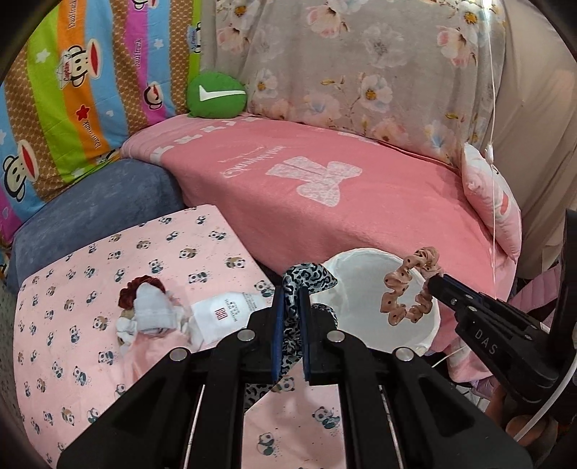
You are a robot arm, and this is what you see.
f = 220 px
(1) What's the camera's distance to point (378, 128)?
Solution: 873 mm
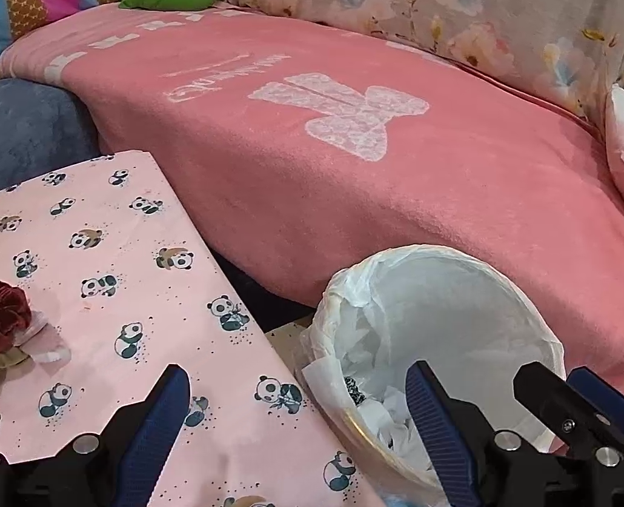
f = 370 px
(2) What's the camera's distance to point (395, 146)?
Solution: 453 mm
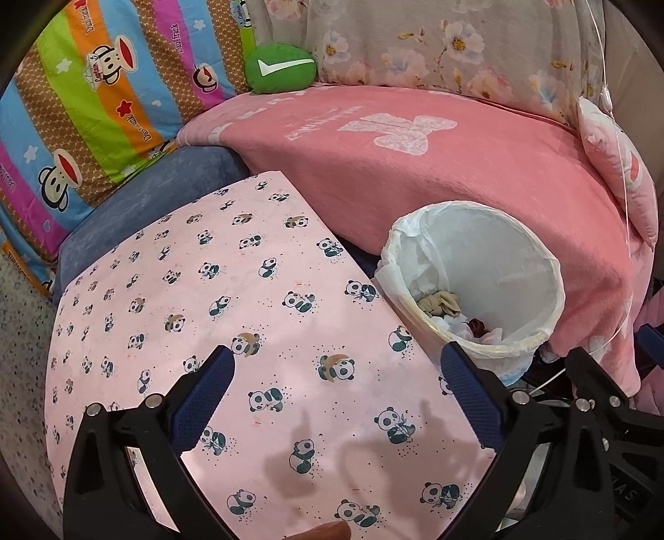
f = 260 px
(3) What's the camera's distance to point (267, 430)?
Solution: 193 mm
